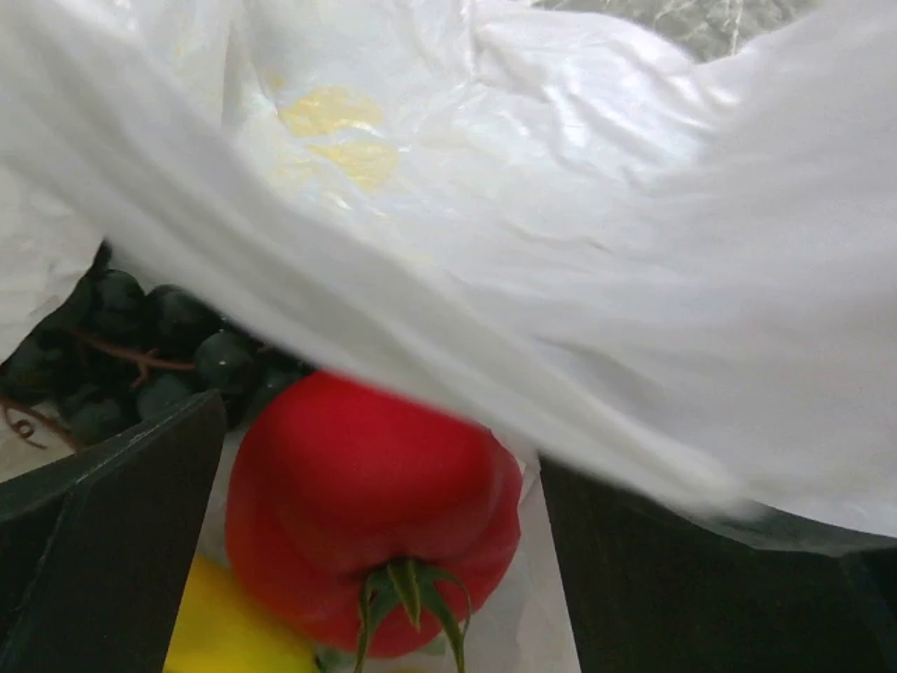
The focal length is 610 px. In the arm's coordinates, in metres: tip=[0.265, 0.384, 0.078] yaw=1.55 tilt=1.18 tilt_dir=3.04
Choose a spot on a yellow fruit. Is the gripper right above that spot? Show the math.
Yellow fruit: at (231, 638)
Where the gripper would land: (374, 410)
Error right in the picture ~ -0.032 m
Error up in the picture ~ -0.056 m
Picture right, in the arm's axes = (cos(yaw), sin(yaw)) = (cos(1.55), sin(1.55)) = (0.021, 1.000)
Picture up, in the arm's axes = (-sin(yaw), cos(yaw)) = (-1.000, 0.021)
Move = error right * picture right + error up * picture up = -0.032 * (0.021, 1.000) + (-0.056) * (-1.000, 0.021) = (0.055, -0.033) m
New position = tip + move = (0.265, 0.384) + (0.055, -0.033) = (0.320, 0.351) m
Length of the move = sqrt(0.055**2 + (-0.033)**2) = 0.064 m
Lined up (within 0.02 m)? 0.064 >= 0.02, so no
